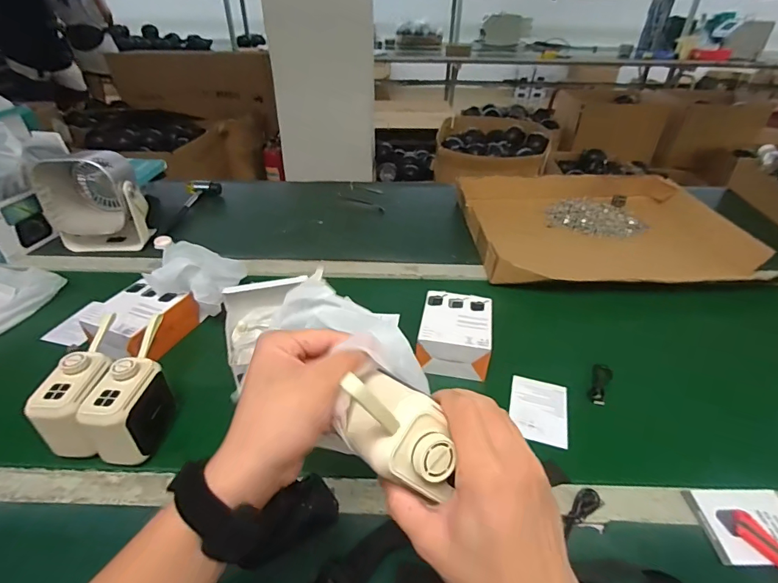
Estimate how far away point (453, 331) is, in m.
0.57
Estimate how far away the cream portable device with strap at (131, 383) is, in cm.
48.5
